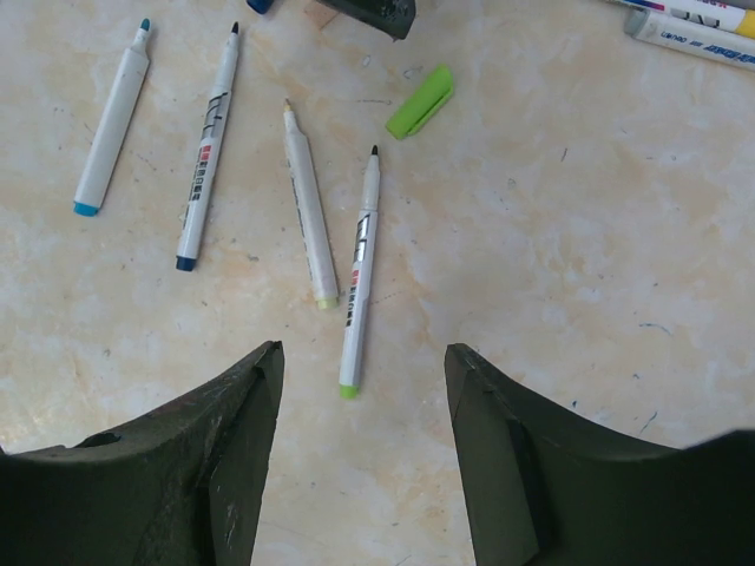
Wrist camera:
the blue cap located at (83, 209) depth along approach from the gripper tips = 0.113 m
TCP to the green cap located at (437, 89) along tool axis = 0.148 m
axial distance tip to the white pen located at (368, 215) = 0.104 m
